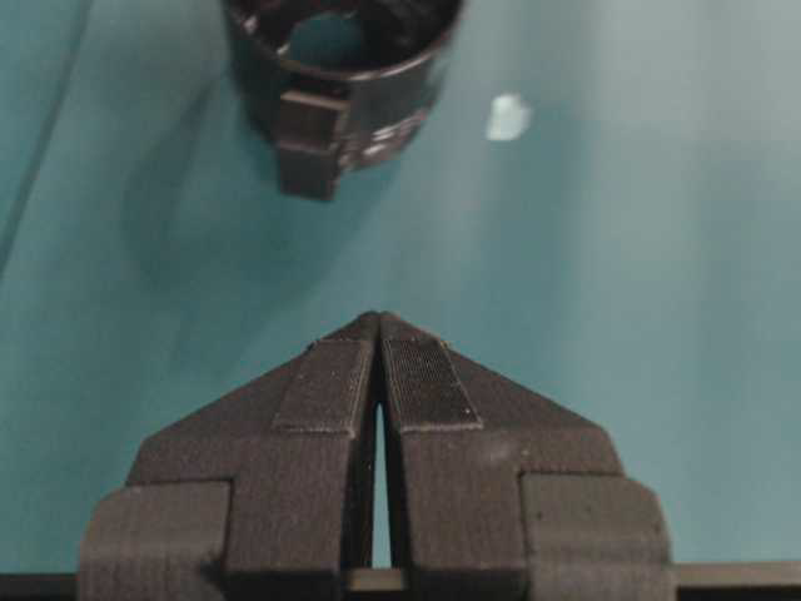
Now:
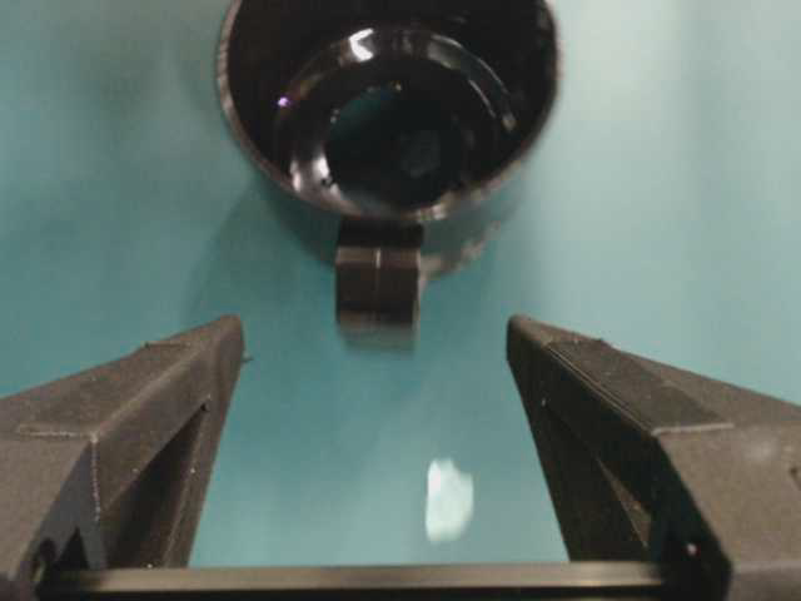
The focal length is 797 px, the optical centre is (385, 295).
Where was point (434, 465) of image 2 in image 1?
[503, 98]
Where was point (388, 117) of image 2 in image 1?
out of view
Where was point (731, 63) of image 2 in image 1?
out of view
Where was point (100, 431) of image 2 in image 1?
on the gripper
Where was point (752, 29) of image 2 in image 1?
out of view
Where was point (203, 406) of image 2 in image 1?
on the gripper
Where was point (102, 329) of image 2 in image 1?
out of view
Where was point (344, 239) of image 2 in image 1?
moved
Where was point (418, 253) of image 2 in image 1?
moved
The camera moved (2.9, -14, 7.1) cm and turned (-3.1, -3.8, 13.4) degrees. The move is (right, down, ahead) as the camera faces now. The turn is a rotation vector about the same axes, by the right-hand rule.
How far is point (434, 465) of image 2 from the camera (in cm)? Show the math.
In image 1: (503, 98)
Lens distortion: small
Corrected for the turn = (503, 98) rotated by (3.1, 3.8, -13.4) degrees = (504, 21)
Parallax in y = 21 - 465 = -444 px
Pixels from centre = 21 - 295 = -274 px
Depth = (focal length · move down - pixels from centre · move ahead) / parallax = (797 · (-14) - (-274) · 7.1) / (-444) = (-11158 - (-1945.4)) / (-444) = -9212.6 / (-444) = 20.7 cm
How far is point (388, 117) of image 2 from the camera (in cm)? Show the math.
In image 1: out of view, so can't triangulate
Estimated depth ≈ 22.8 cm
